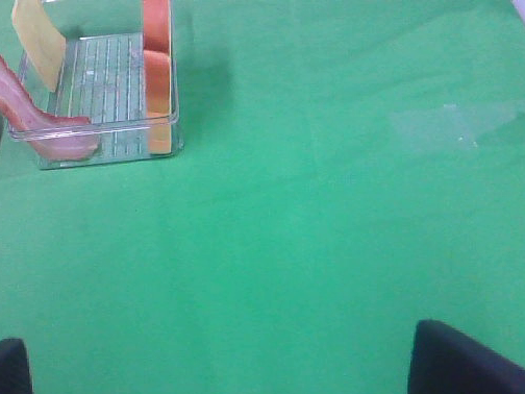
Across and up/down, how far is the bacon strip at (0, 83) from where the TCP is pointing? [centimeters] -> 14.9 to the left; 3.5 up
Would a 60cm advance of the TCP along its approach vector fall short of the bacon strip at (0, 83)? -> no
